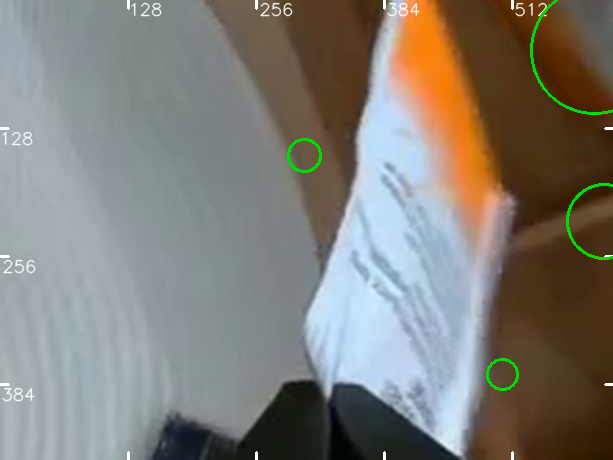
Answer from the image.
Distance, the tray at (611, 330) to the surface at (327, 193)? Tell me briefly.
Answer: Around 0.085 m.
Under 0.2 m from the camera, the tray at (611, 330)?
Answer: no
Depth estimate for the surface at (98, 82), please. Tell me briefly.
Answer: 0.238 m.
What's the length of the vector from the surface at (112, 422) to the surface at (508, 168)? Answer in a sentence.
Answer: They're about 0.126 m apart.
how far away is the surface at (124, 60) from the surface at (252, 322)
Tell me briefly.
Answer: 0.078 m
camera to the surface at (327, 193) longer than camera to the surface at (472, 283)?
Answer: yes
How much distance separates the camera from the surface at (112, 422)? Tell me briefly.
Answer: Depth: 0.242 m.
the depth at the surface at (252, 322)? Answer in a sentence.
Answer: Its depth is about 0.245 m.
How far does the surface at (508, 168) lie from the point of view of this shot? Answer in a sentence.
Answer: That's 0.243 m.
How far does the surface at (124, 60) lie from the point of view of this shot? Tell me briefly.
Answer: Roughly 0.239 m.
